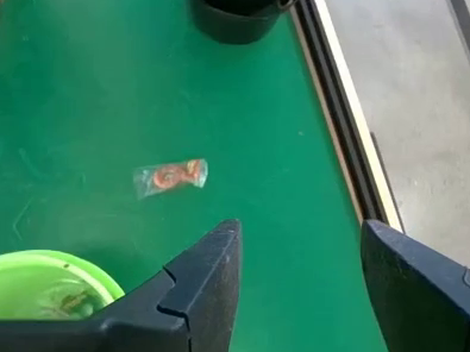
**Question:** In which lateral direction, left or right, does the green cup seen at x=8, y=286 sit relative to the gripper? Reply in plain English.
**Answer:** To line up with the green cup seen at x=8, y=286, the gripper must shift left.

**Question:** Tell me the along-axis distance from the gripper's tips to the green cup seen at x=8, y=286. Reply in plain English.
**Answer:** For the fingertips to be even with the green cup seen at x=8, y=286, the arm must advance 153 mm.

